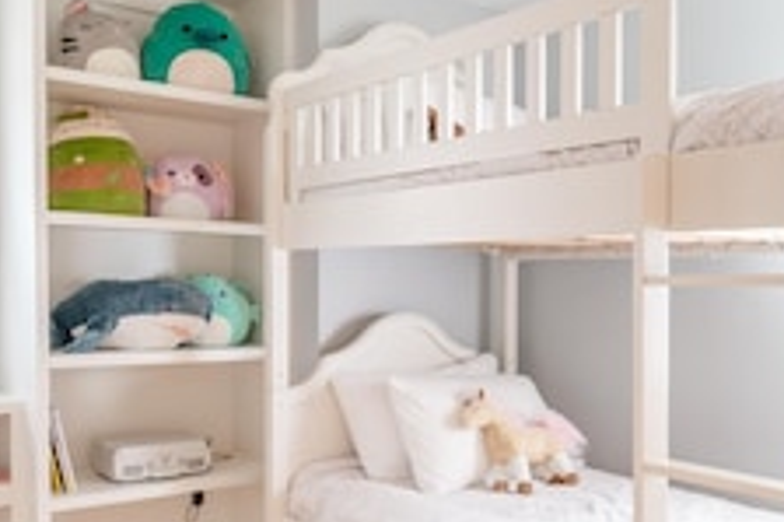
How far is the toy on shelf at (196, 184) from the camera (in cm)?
321.7
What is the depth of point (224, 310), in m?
3.232
